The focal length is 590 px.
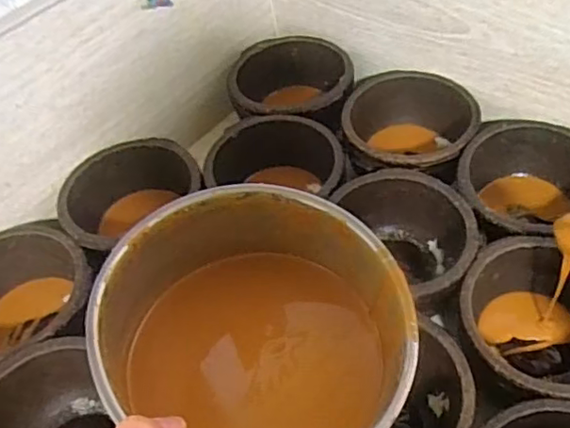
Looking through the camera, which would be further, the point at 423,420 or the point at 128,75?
the point at 128,75

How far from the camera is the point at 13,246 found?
1.987ft

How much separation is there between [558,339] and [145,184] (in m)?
0.460

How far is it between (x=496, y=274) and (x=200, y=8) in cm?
42.5

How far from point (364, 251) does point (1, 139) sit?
0.363 metres

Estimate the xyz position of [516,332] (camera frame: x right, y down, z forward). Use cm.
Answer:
(21.2, 10.8, 52.7)

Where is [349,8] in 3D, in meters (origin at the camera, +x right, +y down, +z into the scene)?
(0.074, -0.235, 0.681)

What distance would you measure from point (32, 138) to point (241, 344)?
0.952 feet

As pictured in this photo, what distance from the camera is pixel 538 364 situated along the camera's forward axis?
523mm

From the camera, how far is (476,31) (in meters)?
0.594

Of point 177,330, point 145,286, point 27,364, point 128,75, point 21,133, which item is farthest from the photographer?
point 128,75

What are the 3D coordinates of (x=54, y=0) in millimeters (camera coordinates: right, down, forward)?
(-203, -188, 542)

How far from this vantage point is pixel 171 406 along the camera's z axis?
456 millimetres

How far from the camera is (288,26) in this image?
771 millimetres

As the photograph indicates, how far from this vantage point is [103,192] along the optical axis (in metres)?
0.661

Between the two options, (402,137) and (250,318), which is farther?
(402,137)

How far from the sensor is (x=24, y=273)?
0.621 m

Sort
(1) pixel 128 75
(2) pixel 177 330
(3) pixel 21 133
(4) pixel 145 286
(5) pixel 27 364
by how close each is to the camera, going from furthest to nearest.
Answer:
(1) pixel 128 75, (3) pixel 21 133, (5) pixel 27 364, (2) pixel 177 330, (4) pixel 145 286

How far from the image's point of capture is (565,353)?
51.8 cm

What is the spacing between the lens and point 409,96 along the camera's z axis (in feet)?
2.235

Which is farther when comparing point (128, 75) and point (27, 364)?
point (128, 75)

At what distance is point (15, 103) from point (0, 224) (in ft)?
0.419

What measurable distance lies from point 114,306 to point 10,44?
278mm
